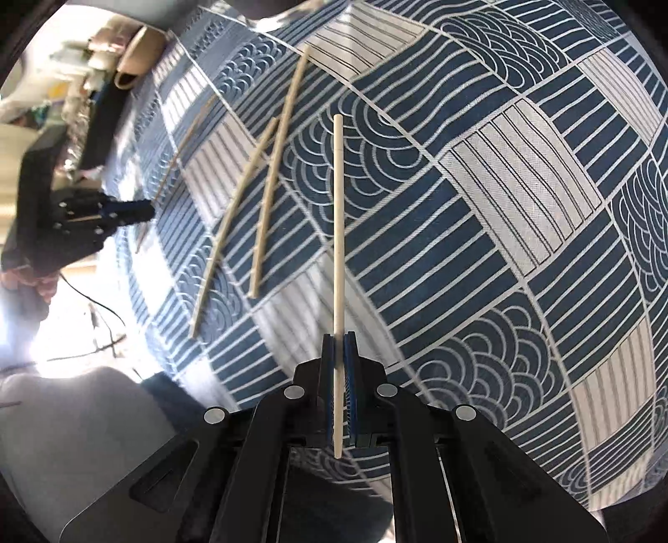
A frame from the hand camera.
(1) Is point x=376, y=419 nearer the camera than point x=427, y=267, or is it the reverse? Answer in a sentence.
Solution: Pretty sure it's point x=376, y=419.
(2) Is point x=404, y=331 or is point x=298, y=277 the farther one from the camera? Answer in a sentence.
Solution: Point x=298, y=277 sits farther back.
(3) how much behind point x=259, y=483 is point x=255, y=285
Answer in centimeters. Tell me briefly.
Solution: Looks like 12.6 cm.
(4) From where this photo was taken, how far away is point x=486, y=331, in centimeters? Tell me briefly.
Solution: 11.2 cm or so.
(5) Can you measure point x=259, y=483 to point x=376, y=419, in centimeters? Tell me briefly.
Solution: Around 4.0 cm.
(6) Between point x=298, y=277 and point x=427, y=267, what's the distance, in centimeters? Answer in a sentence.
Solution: The distance is about 7.5 cm.
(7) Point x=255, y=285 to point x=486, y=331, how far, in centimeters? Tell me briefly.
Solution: Around 14.2 cm.
